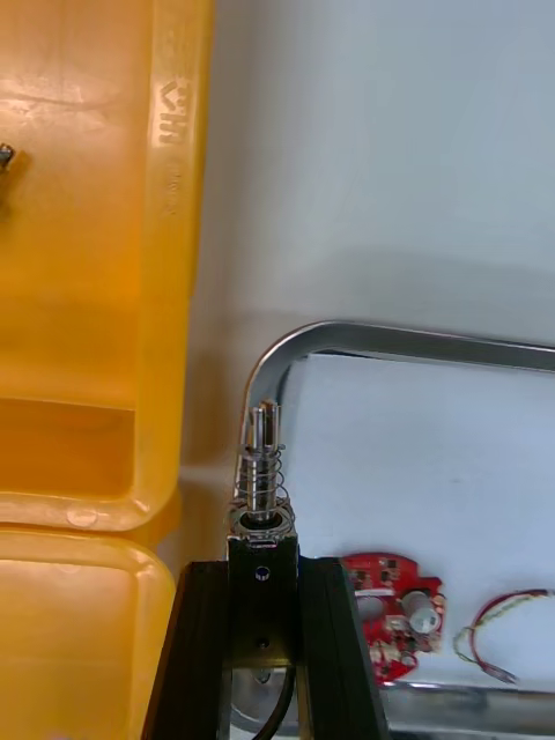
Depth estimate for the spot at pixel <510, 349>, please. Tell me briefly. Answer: 197 millimetres, roughly.
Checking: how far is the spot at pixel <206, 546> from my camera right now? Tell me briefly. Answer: 258 millimetres or so.
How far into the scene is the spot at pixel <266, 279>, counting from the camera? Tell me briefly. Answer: 214 millimetres, roughly.
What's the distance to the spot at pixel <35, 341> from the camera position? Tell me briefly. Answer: Depth: 216 millimetres.
